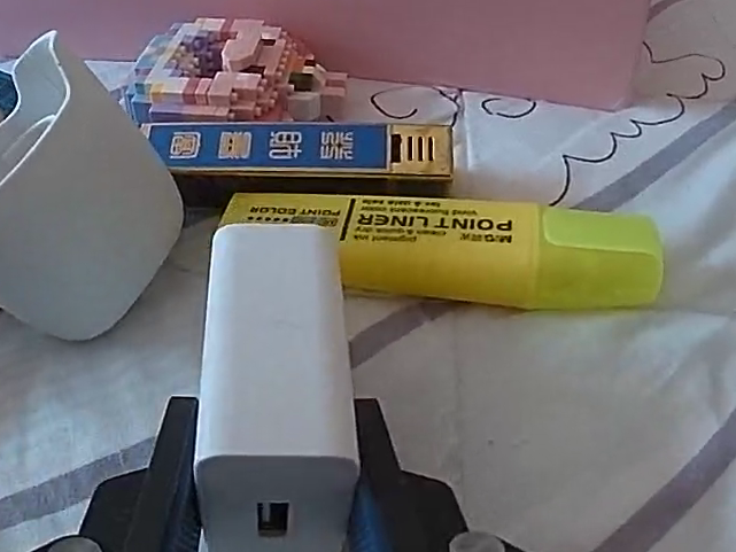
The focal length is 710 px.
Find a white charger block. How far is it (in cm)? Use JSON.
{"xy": [277, 333], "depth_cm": 10.8}
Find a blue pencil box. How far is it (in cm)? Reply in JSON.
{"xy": [294, 149], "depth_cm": 17.2}
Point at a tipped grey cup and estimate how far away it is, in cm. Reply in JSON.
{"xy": [64, 207], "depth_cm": 13.9}
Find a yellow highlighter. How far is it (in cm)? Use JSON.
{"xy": [455, 253], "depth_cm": 14.8}
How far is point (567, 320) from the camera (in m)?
0.145
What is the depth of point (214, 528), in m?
0.103
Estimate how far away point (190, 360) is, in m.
0.150
